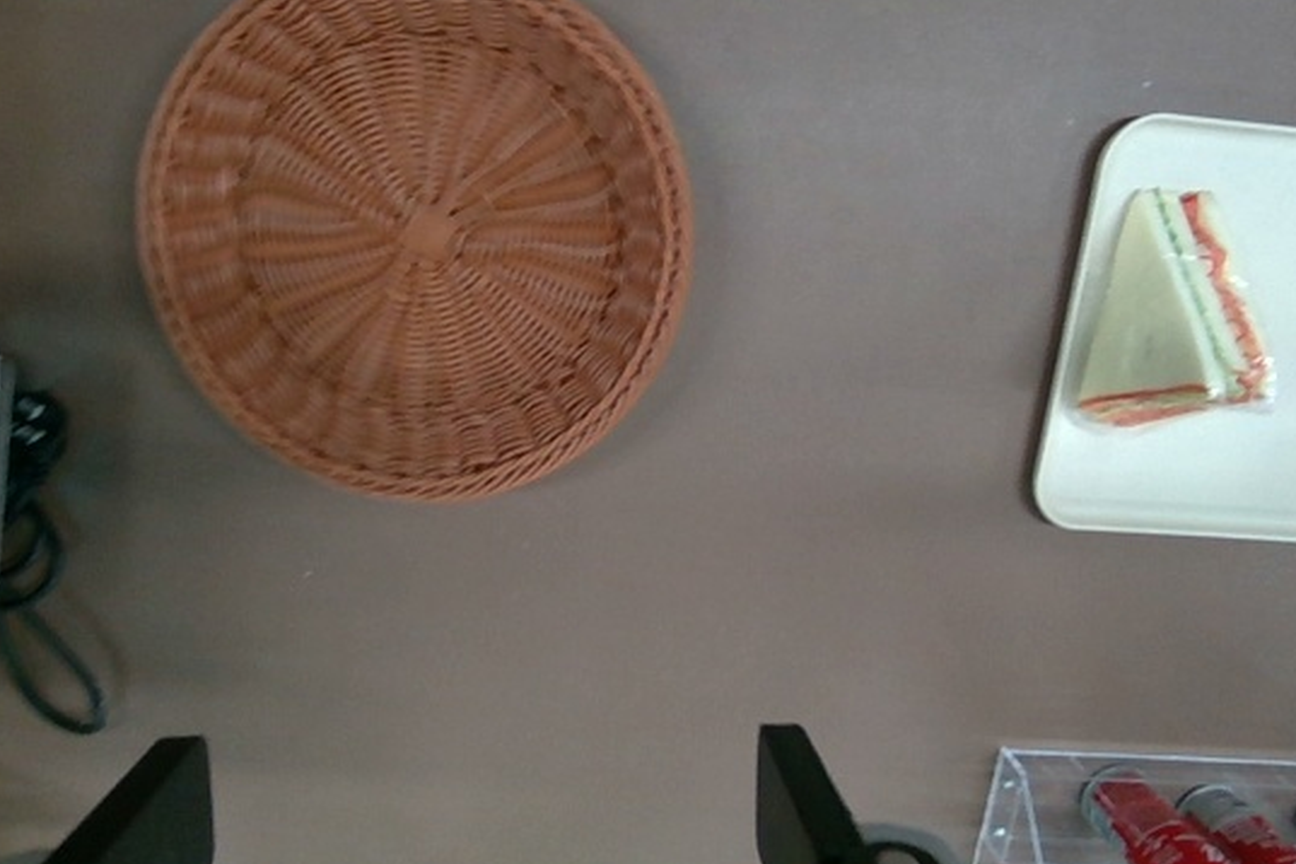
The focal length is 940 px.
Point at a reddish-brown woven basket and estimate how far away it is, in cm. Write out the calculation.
Pixel: (416, 211)
Endpoints: (138, 222), (689, 222)
Apparent span = 689 - 138 = 551 px
Physical span: about 29.3 cm
Distance = focal length * physical span / apparent span = 940 * 29.3 / 551 = 50.0 cm
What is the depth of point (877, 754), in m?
0.67
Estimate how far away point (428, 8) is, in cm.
49.3
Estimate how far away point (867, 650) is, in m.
0.64
